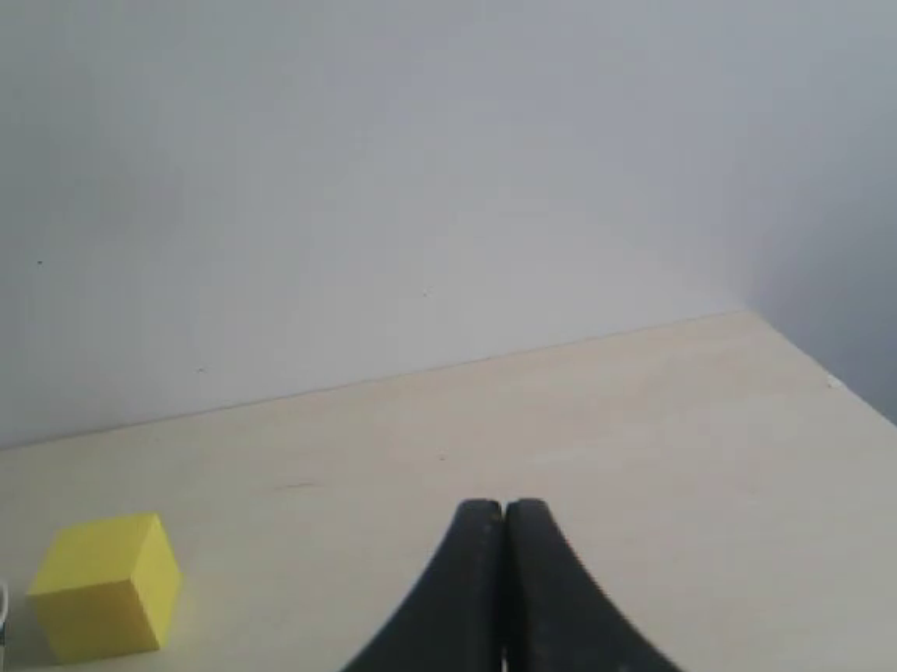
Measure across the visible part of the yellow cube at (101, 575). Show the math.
True span ~ 8.1 cm
Edges: (93, 522), (115, 655)
Span in pixels = sqrt((115 - 93)**2 + (655 - 522)**2) = 135 px
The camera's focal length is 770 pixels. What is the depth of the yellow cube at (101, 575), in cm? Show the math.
Distance = focal length * true span / span in pixels = 770 * 8.1 / 135 = 46.2 cm
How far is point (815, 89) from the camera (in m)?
0.684
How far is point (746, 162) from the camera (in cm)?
70.6
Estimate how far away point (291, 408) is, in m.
0.695
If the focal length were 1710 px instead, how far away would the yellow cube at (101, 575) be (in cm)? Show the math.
Distance = focal length * true span / span in pixels = 1710 * 8.1 / 135 = 102.6 cm
